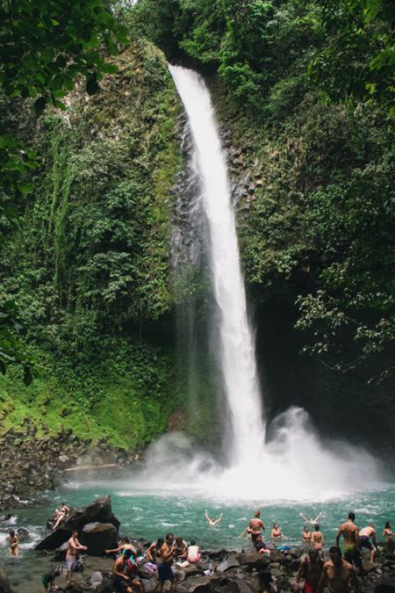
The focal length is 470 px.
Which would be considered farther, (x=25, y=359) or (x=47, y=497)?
(x=47, y=497)

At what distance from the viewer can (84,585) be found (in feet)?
26.6

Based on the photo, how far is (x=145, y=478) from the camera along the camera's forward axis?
57.2 ft

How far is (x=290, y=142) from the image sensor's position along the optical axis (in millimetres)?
19247

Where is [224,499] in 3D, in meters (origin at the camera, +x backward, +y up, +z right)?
(-14.19, -6.08, 0.80)

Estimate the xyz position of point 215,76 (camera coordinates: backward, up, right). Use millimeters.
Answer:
(-25518, 11753, 962)

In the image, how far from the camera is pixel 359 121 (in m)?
17.1

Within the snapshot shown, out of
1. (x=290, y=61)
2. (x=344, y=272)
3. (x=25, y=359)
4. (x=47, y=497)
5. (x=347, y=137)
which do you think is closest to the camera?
(x=25, y=359)

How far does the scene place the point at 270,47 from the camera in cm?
2197

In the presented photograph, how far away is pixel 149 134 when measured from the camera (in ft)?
72.9

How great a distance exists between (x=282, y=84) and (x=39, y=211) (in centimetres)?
1266

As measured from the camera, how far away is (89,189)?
2141 cm

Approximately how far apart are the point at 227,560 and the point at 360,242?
248 inches

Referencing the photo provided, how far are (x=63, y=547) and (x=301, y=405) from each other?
12.8m

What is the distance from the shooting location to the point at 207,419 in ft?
63.6

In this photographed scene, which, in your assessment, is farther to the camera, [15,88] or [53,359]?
[53,359]

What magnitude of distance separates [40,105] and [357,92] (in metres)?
4.88

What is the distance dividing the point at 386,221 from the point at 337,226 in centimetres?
112

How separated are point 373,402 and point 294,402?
3.29 metres

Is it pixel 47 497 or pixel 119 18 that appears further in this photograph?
pixel 119 18

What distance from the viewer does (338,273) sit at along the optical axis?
906 centimetres

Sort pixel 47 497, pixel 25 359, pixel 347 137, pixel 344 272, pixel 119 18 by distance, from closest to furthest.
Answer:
1. pixel 25 359
2. pixel 344 272
3. pixel 47 497
4. pixel 347 137
5. pixel 119 18

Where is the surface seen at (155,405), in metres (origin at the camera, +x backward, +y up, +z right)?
(-19.74, -4.54, -1.74)
